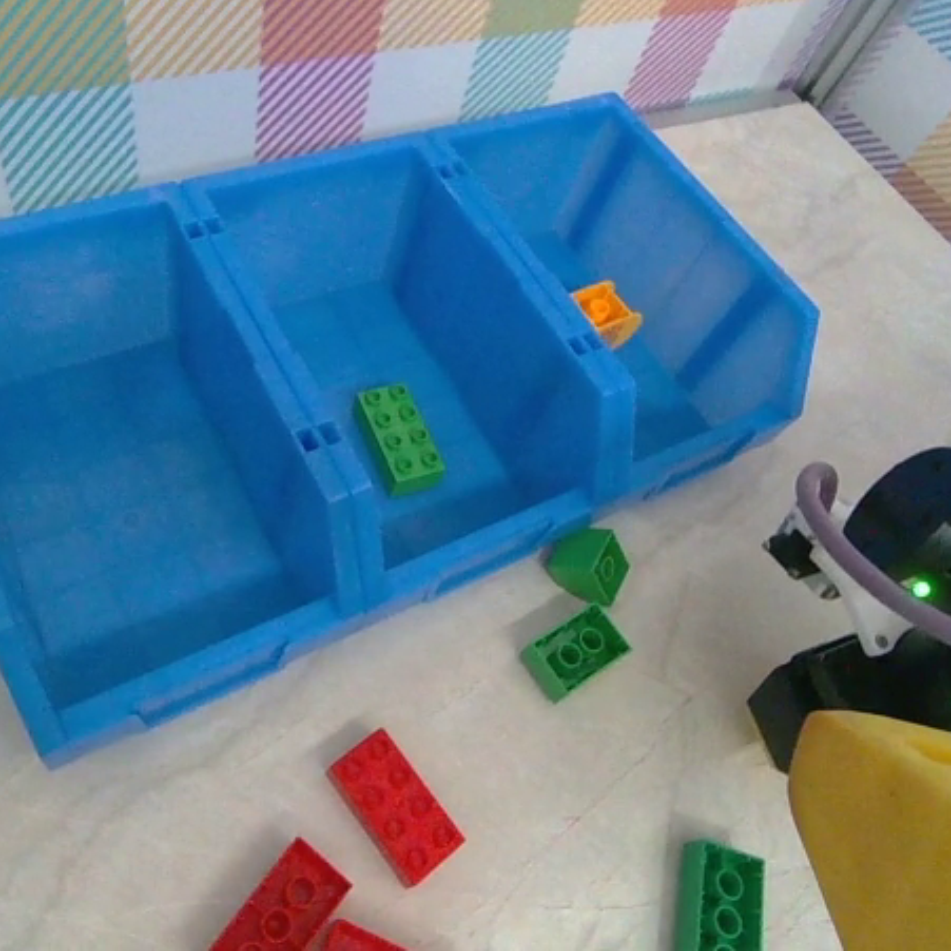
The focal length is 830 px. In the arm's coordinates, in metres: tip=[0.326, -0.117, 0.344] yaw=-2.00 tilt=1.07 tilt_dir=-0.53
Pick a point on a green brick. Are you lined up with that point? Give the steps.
Green brick: at (401, 439)
Going straight down, the gripper lands at: (239, 949)
Gap right in the image ≈ 0.071 m
Gap up in the image ≈ 0.254 m
Image right, in the arm's axes = (cos(yaw), sin(yaw)) = (cos(-2.00), sin(-2.00)) = (-0.416, -0.909)
Image up, in the arm's axes = (-sin(yaw), cos(yaw)) = (0.909, -0.416)
Move = gap right × image right + gap up × image up = 0.071 × (-0.416, -0.909) + 0.254 × (0.909, -0.416) = (0.201, -0.170) m
New position = tip + move = (0.326, -0.117) + (0.201, -0.170) = (0.527, -0.287) m
Length of the move = √(0.201² + (-0.170)²) = 0.263 m
Lined up (within 0.02 m)? 0.263 ≥ 0.02, so no
